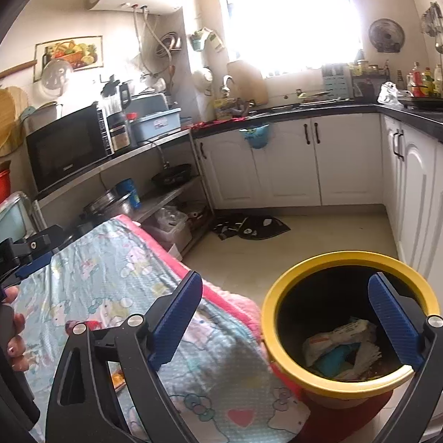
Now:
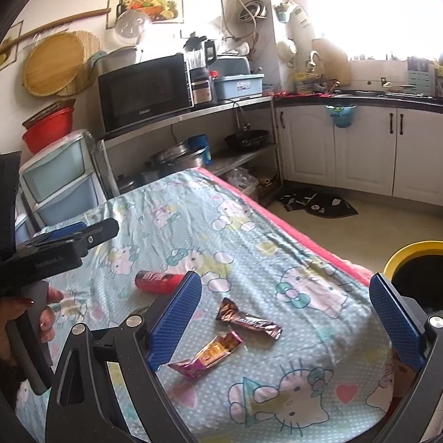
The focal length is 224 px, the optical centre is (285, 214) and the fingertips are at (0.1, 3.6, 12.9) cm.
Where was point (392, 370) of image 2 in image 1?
[290, 392]
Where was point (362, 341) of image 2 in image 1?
[235, 370]
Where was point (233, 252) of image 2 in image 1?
[133, 296]
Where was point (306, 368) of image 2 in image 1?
[180, 394]
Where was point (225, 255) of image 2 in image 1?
[127, 300]
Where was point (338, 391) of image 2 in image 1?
[230, 415]
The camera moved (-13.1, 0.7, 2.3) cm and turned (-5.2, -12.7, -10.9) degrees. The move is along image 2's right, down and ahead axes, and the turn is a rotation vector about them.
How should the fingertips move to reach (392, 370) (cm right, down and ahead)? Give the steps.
In image 1: (290, 392)
Lens distortion: too large to triangulate
Estimated depth ≈ 22.0 cm
Right of the camera ≈ 14.3 cm
Down from the camera ≈ 20.9 cm
Offset = (right, down, depth) - fingertips = (14.3, 20.9, 22.0) - (0.1, 3.6, 12.9) = (14.2, 17.3, 9.1) cm
Would closing now pinch that exact spot? no
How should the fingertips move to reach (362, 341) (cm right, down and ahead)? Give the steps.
In image 1: (235, 370)
Lens distortion: too large to triangulate
Estimated depth ≈ 21.3 cm
Right of the camera ≈ 8.7 cm
Down from the camera ≈ 14.4 cm
Offset = (right, down, depth) - fingertips = (8.7, 14.4, 21.3) - (0.1, 3.6, 12.9) = (8.6, 10.8, 8.4) cm
Would closing now pinch that exact spot? no
